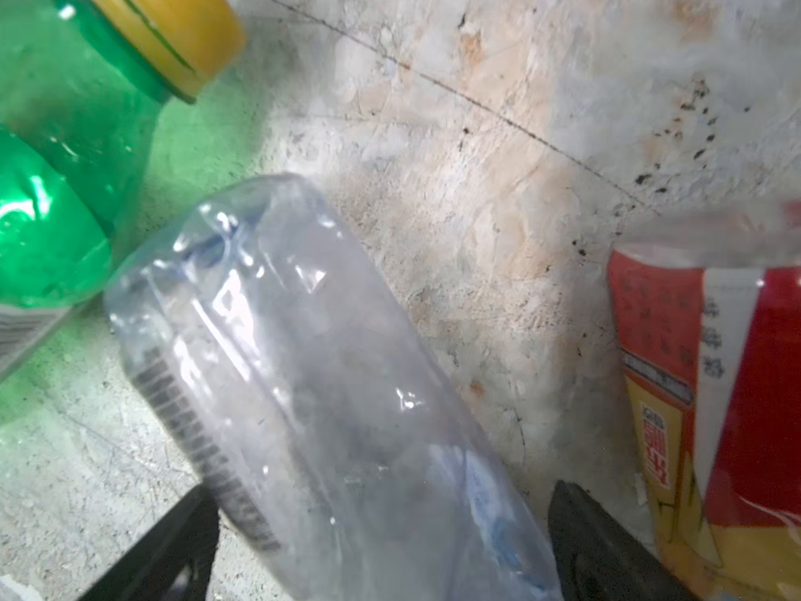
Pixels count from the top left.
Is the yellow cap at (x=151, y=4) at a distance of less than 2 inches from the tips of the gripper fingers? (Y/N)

N.

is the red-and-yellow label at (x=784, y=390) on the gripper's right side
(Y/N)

Y.

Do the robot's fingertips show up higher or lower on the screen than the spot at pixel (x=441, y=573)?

Higher.

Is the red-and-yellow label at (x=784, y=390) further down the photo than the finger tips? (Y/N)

N.

